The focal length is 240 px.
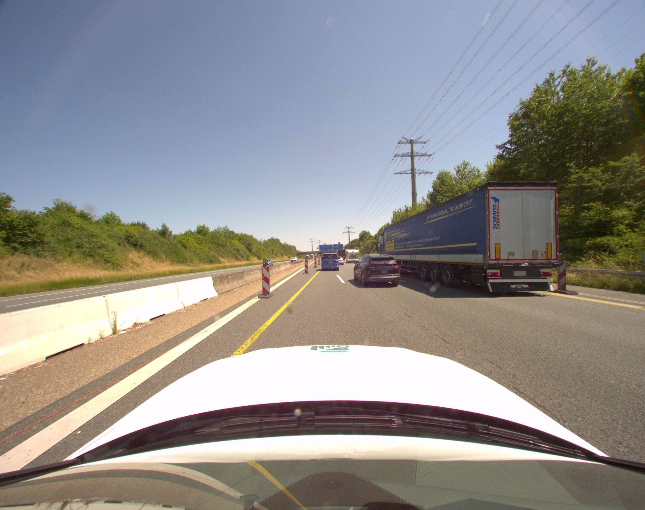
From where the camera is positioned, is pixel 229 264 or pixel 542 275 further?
pixel 229 264

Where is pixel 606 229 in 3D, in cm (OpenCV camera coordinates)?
(1469, -126, 1269)

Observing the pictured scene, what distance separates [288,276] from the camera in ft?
61.7

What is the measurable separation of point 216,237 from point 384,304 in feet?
234

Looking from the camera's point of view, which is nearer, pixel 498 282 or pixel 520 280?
pixel 498 282

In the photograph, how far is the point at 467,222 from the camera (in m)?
9.63

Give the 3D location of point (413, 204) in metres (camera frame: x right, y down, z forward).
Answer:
(22.45, -12.65, 62.81)

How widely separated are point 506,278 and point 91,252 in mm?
40134

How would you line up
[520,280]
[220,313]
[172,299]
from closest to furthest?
[220,313] < [172,299] < [520,280]

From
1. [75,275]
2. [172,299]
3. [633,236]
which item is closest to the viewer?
[172,299]

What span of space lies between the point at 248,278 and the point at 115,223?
44298mm

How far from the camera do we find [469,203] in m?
9.52

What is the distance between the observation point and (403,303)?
770 cm

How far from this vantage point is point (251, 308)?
7292 mm

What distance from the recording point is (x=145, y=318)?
5.93 metres

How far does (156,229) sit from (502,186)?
54915 millimetres

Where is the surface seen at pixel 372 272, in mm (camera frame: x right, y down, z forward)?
(2140, 873, 11271)

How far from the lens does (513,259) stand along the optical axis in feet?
26.2

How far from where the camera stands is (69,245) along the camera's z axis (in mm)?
27392

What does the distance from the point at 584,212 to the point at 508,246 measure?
34.2ft

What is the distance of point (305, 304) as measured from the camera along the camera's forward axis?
7.76 meters

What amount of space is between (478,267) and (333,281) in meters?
7.55

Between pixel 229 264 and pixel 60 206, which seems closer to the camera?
pixel 60 206
